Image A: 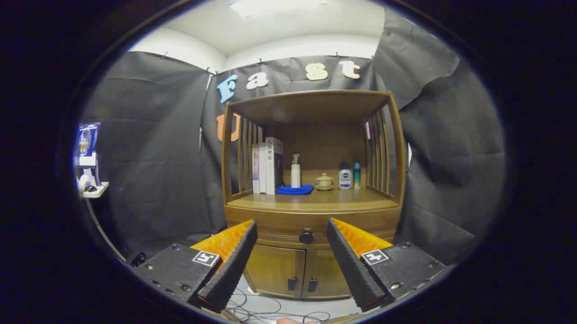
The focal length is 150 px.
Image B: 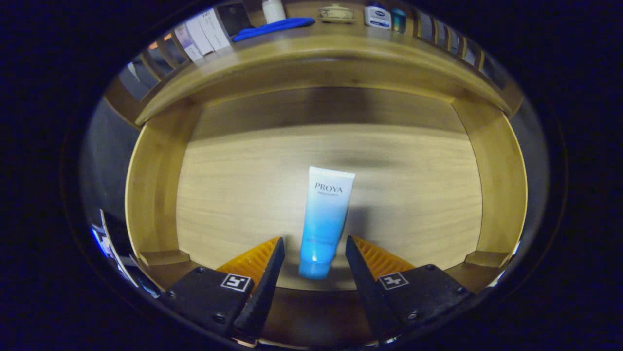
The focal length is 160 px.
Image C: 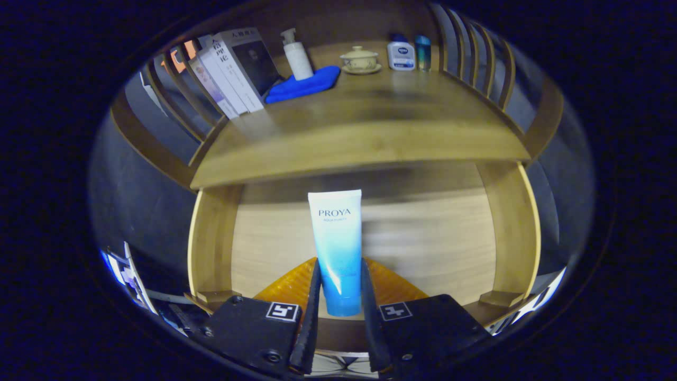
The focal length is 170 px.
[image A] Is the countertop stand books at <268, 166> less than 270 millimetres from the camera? No
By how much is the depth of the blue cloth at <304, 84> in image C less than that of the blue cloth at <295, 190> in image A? 335 millimetres
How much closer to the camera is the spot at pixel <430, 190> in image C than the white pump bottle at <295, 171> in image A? 428 millimetres
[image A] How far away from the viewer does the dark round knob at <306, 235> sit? 313 millimetres
